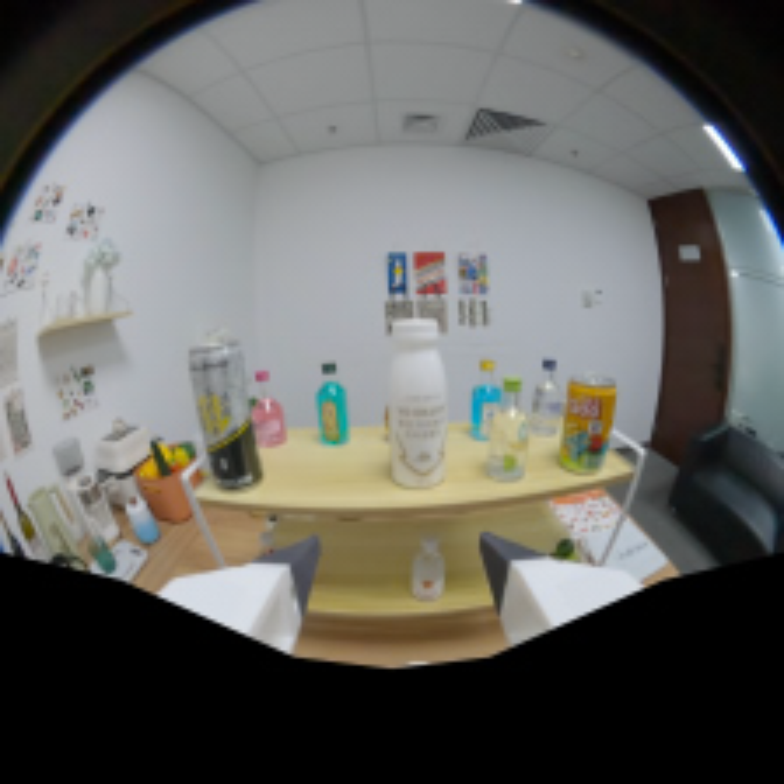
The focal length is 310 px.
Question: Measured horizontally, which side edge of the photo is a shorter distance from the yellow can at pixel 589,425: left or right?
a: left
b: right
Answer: b: right

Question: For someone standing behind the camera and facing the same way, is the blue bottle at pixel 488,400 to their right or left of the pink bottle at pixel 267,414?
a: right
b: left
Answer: a: right

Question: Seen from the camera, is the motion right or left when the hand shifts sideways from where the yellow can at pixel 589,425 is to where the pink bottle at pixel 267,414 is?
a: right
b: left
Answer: b: left

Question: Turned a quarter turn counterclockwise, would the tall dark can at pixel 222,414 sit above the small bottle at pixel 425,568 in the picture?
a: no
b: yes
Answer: a: no

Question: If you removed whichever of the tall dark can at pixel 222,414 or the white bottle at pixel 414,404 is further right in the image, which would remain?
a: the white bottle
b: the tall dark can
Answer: b: the tall dark can

